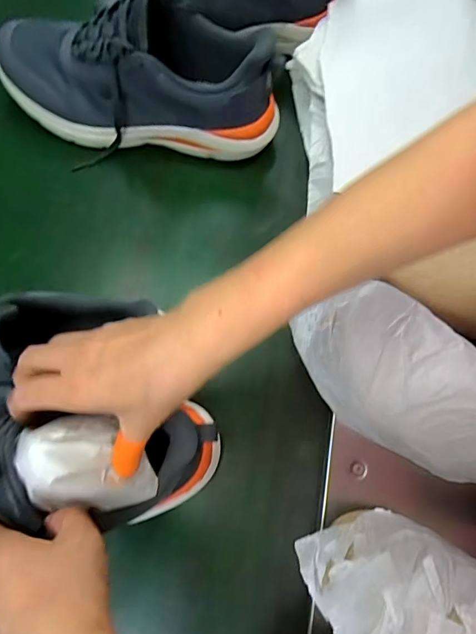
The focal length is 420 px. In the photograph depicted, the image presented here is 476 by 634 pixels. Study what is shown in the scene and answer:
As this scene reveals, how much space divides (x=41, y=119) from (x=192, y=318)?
41.9 centimetres

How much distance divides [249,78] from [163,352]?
332mm

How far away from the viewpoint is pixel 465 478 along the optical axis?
0.383 m

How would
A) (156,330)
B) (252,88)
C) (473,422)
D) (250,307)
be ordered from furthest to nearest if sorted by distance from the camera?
1. (252,88)
2. (473,422)
3. (156,330)
4. (250,307)

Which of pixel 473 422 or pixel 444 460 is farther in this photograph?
pixel 444 460

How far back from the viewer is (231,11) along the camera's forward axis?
1.721ft

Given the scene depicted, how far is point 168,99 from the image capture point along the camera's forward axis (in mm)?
456

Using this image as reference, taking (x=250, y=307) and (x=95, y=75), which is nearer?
(x=250, y=307)

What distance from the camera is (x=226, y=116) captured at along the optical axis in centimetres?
47.3

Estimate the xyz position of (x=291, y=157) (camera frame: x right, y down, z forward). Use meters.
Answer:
(0.071, -0.207, 0.545)

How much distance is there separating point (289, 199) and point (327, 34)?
0.706 feet

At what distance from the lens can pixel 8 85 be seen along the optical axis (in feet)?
1.709

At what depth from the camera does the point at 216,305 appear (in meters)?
0.245

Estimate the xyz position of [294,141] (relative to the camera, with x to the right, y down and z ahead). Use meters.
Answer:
(0.077, -0.231, 0.553)

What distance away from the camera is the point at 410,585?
273mm

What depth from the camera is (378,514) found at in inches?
14.29

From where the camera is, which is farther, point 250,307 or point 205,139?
point 205,139

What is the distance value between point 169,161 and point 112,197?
0.276ft

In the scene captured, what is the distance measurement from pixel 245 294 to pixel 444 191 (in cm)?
12.2

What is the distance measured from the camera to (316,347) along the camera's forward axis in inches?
15.70

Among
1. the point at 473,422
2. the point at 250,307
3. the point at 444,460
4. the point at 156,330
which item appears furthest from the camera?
the point at 444,460

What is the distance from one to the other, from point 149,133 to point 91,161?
0.086 m

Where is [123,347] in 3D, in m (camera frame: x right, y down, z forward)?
(-0.069, 0.019, 0.263)
